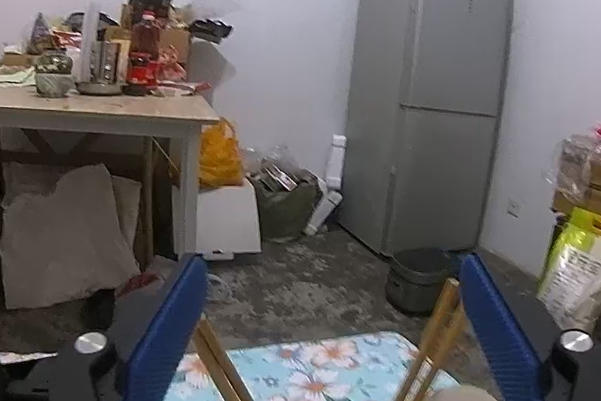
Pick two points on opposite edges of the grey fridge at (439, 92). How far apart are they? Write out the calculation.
Real size ≈ 81.3 cm
Opposite edges: (350, 82), (501, 99)
Apparent size = √((501 − 350)² + (99 − 82)²) = 152 px
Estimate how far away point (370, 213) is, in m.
2.10
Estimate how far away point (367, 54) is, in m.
2.19
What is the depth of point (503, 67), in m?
2.15
